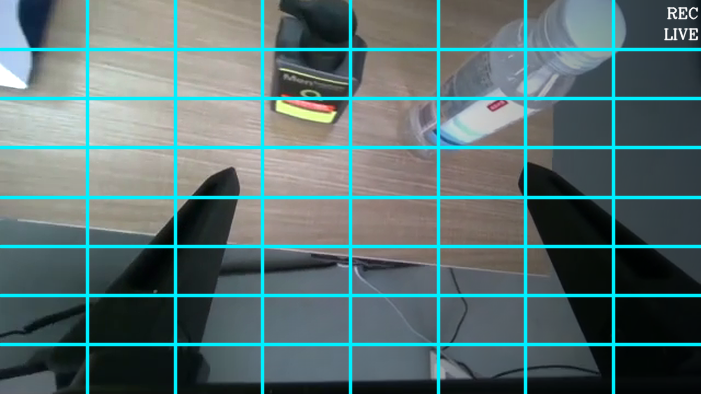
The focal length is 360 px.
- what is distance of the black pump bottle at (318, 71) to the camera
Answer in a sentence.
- Measured from the camera, the black pump bottle at (318, 71) is 24.5 centimeters away.
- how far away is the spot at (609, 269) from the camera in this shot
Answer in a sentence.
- Along the camera's viewing axis, the spot at (609, 269) is 8.2 centimeters out.
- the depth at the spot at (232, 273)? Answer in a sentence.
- The distance between the lens and the spot at (232, 273) is 95.5 centimeters.
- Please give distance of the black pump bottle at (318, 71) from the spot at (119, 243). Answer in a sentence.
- The segment joining the black pump bottle at (318, 71) and the spot at (119, 243) has a length of 86.0 centimeters.
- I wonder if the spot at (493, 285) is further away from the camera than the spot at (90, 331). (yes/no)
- yes
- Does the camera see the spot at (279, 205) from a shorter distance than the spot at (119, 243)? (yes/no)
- yes
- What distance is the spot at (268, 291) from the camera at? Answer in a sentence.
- The camera sees the spot at (268, 291) at a depth of 97.2 centimeters.
